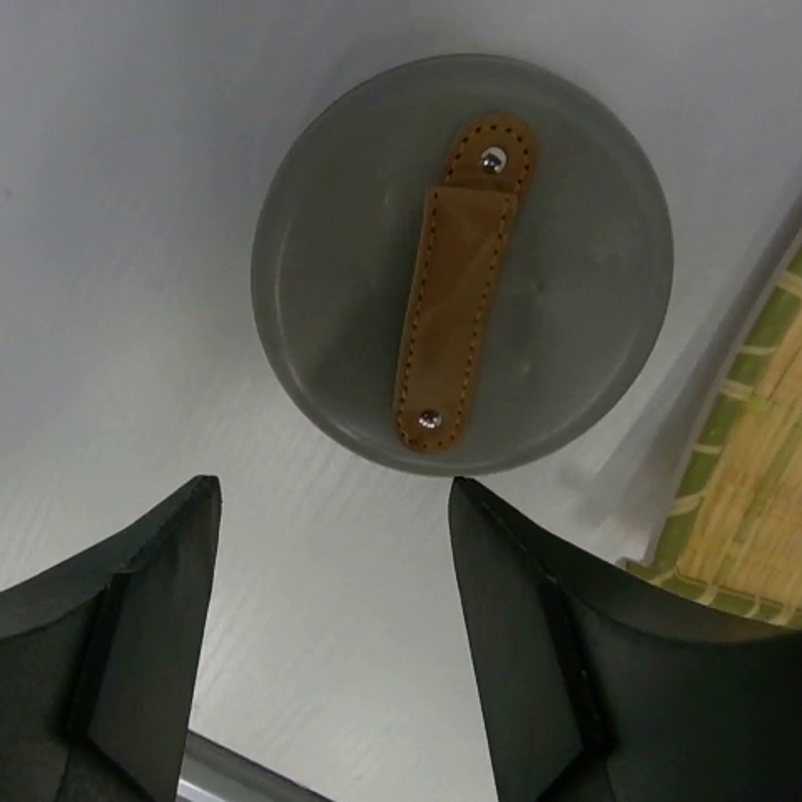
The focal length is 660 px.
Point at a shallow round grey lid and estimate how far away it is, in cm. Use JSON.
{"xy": [580, 299], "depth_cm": 15.8}
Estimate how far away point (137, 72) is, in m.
0.17
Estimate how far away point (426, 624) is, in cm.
22.5
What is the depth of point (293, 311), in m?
0.17
